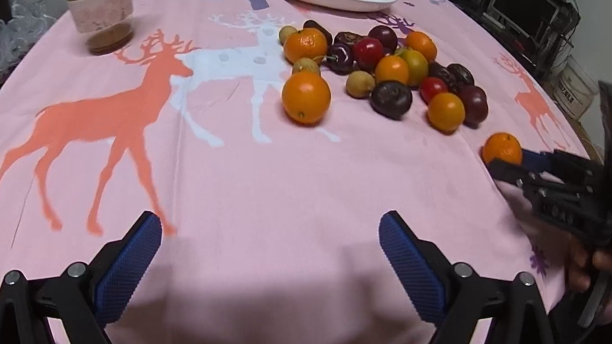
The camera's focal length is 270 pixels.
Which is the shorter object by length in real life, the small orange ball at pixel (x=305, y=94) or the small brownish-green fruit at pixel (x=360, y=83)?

small brownish-green fruit

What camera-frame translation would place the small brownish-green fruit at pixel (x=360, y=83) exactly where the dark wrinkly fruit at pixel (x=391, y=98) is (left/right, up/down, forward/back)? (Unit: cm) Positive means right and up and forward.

(2.3, -1.5, -1.5)

